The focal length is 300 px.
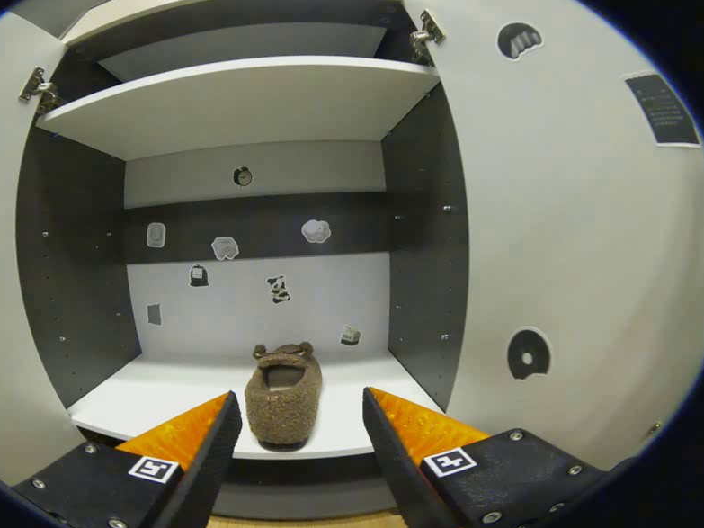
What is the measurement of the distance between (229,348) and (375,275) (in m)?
0.33

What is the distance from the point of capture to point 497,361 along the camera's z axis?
220 mm

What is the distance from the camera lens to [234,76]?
0.24m

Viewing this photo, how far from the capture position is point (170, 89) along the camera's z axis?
233 mm

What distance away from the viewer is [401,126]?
414 mm

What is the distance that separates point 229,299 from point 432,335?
36.4cm

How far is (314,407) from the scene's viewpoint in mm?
297

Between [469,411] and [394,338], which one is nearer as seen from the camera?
[469,411]

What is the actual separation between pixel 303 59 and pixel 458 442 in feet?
1.25

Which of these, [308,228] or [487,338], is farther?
[308,228]

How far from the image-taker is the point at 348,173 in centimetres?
52.2

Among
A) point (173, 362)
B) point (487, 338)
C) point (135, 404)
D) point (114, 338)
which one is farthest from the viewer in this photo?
point (173, 362)

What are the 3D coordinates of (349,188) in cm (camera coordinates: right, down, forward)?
(-0.2, -16.0, 52.5)

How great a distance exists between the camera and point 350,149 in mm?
519

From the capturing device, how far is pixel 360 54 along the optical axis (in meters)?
0.41

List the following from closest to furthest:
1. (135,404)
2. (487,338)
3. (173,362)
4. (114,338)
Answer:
(487,338), (135,404), (114,338), (173,362)

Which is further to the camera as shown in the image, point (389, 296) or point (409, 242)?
point (389, 296)

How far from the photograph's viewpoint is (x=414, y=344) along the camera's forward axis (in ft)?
1.42

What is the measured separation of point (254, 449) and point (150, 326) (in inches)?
15.18

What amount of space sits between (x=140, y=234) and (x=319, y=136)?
0.41 metres

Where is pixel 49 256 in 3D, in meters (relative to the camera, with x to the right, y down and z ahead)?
(-0.411, -0.008, 0.227)

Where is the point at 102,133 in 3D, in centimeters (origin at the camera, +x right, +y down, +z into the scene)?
(-37.7, -23.9, 27.6)

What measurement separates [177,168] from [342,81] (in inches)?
14.66
